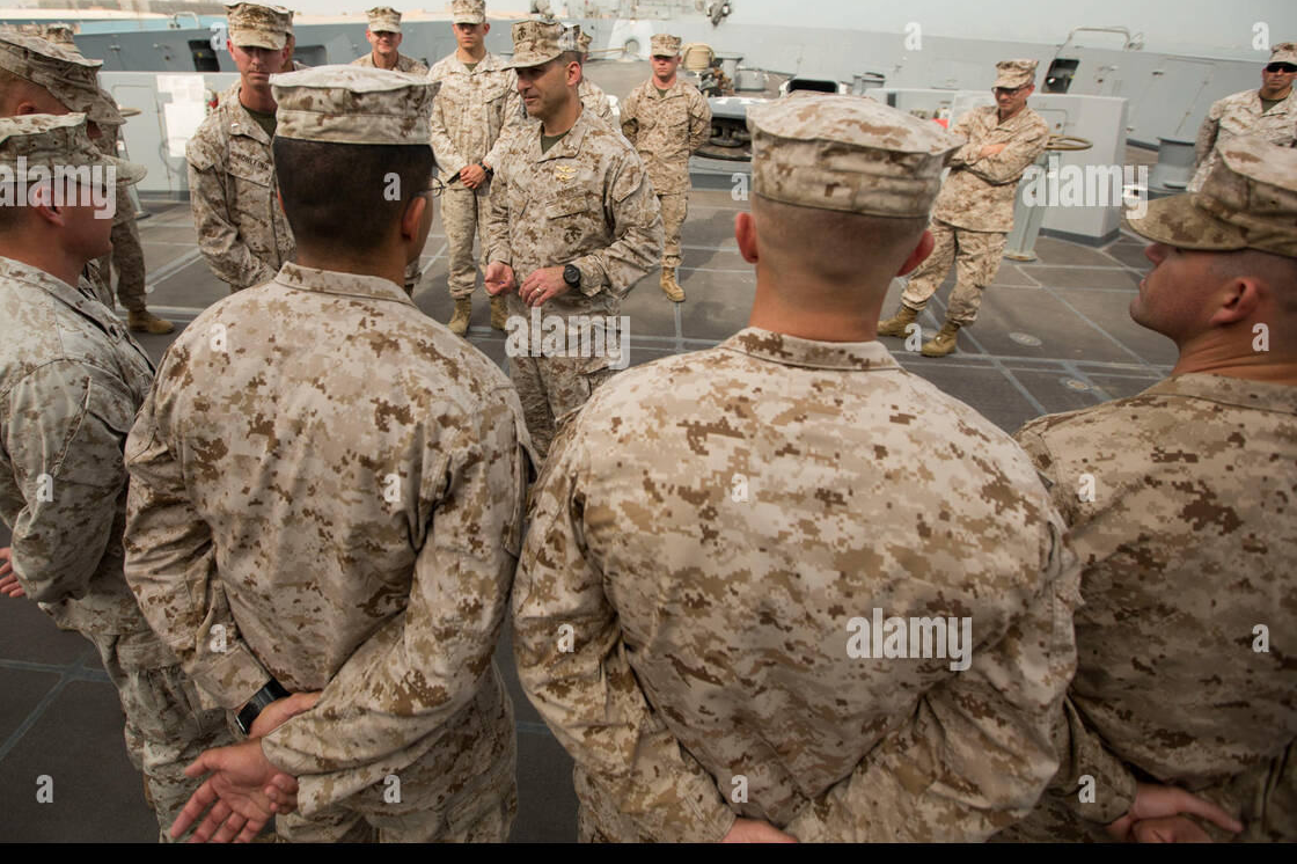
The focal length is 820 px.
**If you measured straight from the uniform sleeve at (x=599, y=672) to the desert digital camouflage uniform at (x=339, y=525) with a ruler, what would you get, in inches?**
13.2 in

**Estimate how far from the lens the desert digital camouflage uniform at (x=339, y=525) is. (in inches)**
36.2 in

**Please report the distance between the lens and the camouflage cap at (x=848, y=155). (in inches)**
29.8 in

**What is the depth value of the uniform sleeve at (x=599, y=672), in inches?**
35.7 in

**From where this photo was taken, how far away is pixel (x=859, y=620), in inches?**
30.6 in

**Check whether pixel (x=601, y=637) lies at a greater depth than pixel (x=974, y=605). Answer yes or no.**
yes

